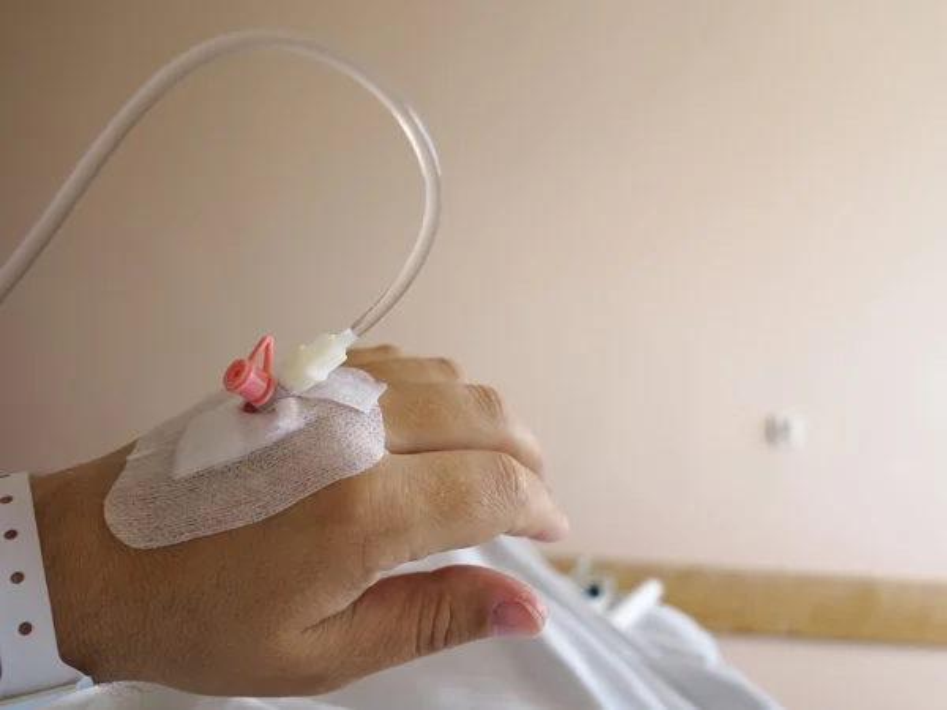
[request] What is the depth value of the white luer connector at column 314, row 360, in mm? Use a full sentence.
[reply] Measured from the camera, the white luer connector at column 314, row 360 is 332 millimeters away.
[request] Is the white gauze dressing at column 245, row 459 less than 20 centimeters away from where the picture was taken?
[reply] no
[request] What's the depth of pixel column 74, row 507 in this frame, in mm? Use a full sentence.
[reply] Seen from the camera, pixel column 74, row 507 lies at a depth of 320 millimeters.
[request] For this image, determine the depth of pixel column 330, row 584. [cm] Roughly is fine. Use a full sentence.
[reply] Measured from the camera, pixel column 330, row 584 is 31 centimeters away.
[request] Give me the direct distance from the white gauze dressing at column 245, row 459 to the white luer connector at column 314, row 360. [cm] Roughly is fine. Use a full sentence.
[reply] The distance separating the white gauze dressing at column 245, row 459 and the white luer connector at column 314, row 360 is roughly 3 centimeters.
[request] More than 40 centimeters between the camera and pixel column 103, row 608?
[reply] no
